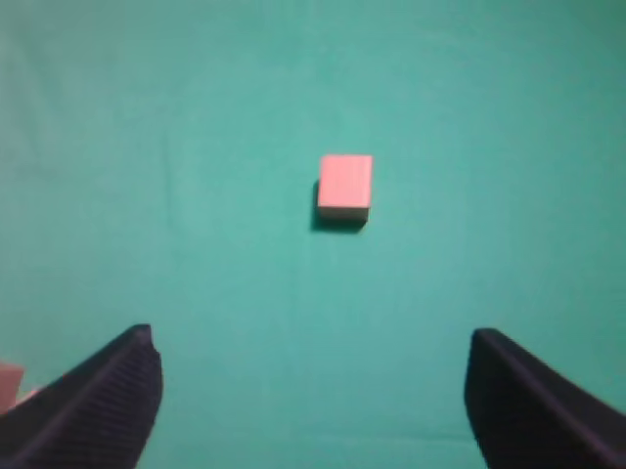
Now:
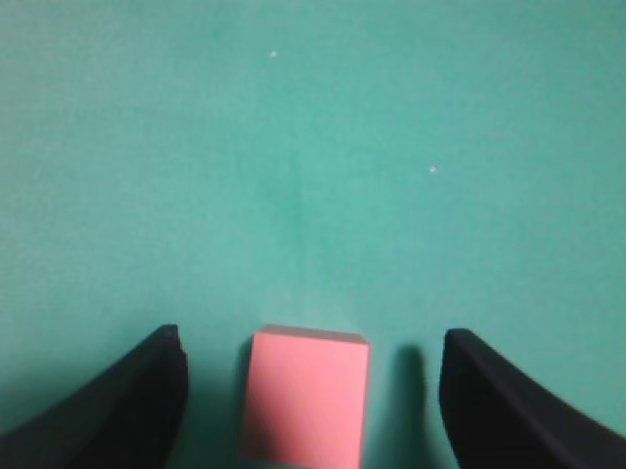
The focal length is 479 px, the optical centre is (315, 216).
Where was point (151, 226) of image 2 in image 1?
[272, 126]
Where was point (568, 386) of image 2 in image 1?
[480, 183]
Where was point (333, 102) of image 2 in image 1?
[356, 62]
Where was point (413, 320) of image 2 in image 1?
[401, 158]
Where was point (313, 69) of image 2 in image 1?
[345, 49]
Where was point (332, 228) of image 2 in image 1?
[359, 120]
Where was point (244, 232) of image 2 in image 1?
[316, 125]
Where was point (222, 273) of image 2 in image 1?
[307, 144]
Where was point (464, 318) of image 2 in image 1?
[426, 155]
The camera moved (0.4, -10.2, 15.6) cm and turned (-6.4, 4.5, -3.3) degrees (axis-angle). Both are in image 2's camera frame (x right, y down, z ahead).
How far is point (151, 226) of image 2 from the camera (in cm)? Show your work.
Same point in image 1: (272, 126)
Lens distortion: small
Corrected for the turn = (272, 126) rotated by (6.4, -4.5, 3.3) degrees = (239, 64)
Parallax in y = 64 - 226 = -162 px
Pixels from centre = 64 - 216 = -152 px
Depth = (focal length × move down - pixels from centre × move ahead) / parallax = (479 × (-10.2) - (-152) × 15.6) / (-162) = (-4885.8 - (-2371.2)) / (-162) = -2514.6 / (-162) = 15.5 cm
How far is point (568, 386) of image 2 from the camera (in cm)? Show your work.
Same point in image 1: (480, 183)
Lens distortion: small
Corrected for the turn = (480, 183) rotated by (6.4, -4.5, 3.3) degrees = (444, 138)
Parallax in y = 138 - 386 = -248 px
Pixels from centre = 138 - 216 = -78 px
Depth = (focal length × move down - pixels from centre × move ahead) / parallax = (479 × (-10.2) - (-78) × 15.6) / (-248) = (-4885.8 - (-1216.8)) / (-248) = -3669 / (-248) = 14.8 cm
